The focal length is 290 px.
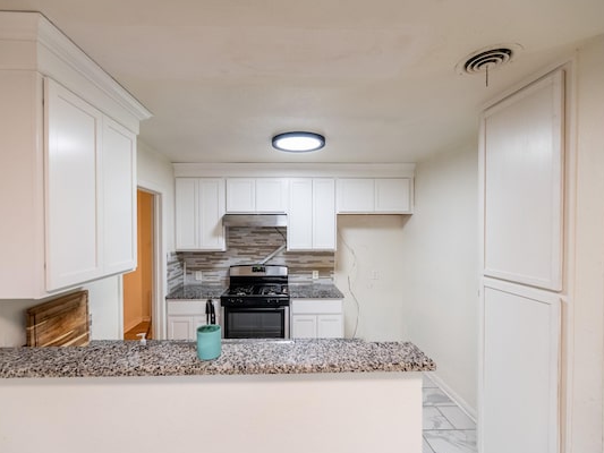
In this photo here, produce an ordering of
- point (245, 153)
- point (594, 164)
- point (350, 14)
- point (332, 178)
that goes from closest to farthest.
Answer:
point (350, 14) < point (594, 164) < point (245, 153) < point (332, 178)

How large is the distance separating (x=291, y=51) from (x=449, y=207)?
7.55 ft

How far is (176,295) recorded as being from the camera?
10.4 ft

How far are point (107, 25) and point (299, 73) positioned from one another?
2.58 feet

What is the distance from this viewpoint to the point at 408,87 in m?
1.60

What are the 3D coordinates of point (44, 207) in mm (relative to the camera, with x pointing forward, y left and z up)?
(1036, 978, 71)

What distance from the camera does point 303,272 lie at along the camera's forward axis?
3.76 metres

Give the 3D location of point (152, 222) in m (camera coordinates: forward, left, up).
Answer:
(3.03, 1.63, 0.04)

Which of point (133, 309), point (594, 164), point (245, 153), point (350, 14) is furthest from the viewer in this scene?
point (133, 309)

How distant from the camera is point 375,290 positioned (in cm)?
391

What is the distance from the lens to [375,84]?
61.0 inches

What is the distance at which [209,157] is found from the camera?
3.09m

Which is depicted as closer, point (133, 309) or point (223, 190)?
point (223, 190)

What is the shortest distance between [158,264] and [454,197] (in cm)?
306

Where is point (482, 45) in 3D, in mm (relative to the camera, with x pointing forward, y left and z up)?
(1251, -735, 743)

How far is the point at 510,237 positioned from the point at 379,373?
1.05m

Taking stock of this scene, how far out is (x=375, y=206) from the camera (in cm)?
353

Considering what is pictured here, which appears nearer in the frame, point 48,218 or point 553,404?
point 48,218

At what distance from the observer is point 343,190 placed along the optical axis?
351cm

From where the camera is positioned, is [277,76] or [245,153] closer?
[277,76]

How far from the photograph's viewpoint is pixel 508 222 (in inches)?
63.9

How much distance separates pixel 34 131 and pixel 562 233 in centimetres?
219

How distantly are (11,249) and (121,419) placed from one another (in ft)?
2.56
